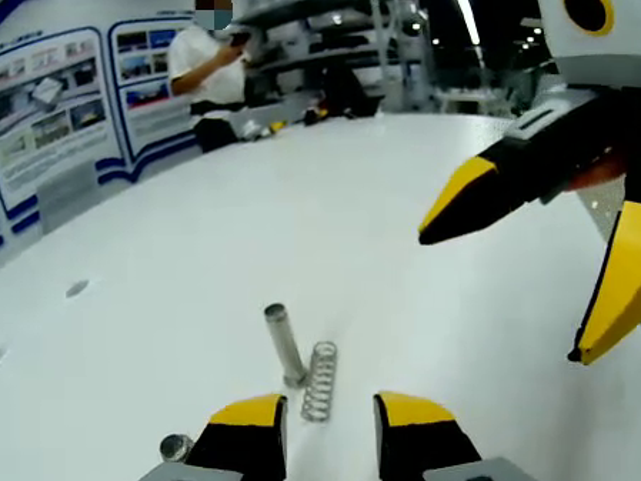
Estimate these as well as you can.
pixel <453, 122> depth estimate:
109.9 cm
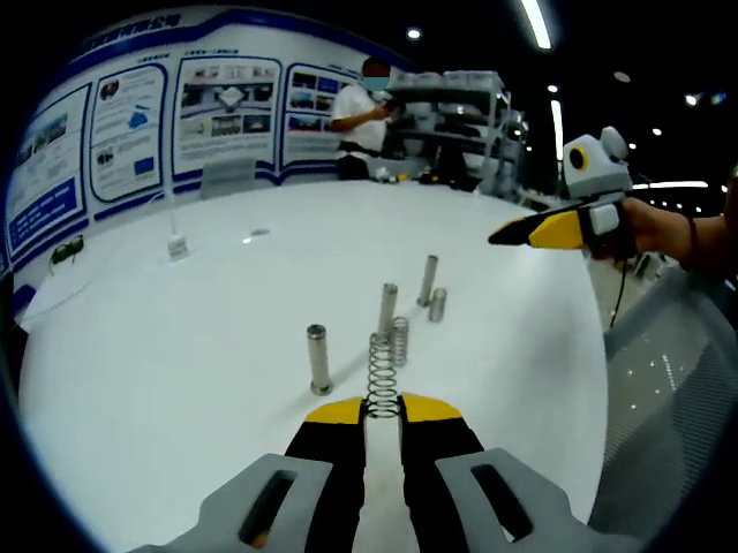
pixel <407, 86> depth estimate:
210.5 cm
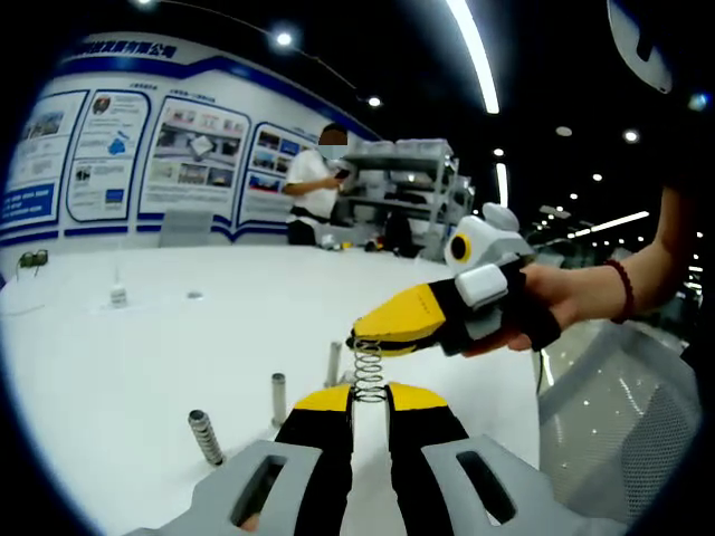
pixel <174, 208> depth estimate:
148.7 cm
